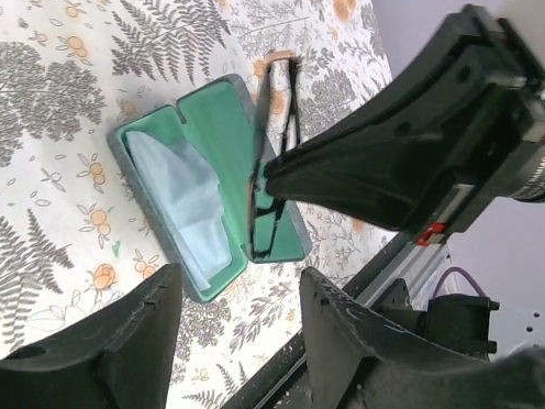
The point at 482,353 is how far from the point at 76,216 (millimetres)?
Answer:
428 millimetres
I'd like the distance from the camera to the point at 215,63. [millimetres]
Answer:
425 millimetres
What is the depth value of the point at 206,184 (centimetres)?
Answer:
36.1 centimetres
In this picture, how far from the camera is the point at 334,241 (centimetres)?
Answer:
54.3 centimetres
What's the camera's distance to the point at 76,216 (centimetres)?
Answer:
29.7 centimetres
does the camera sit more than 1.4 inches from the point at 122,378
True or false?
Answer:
True
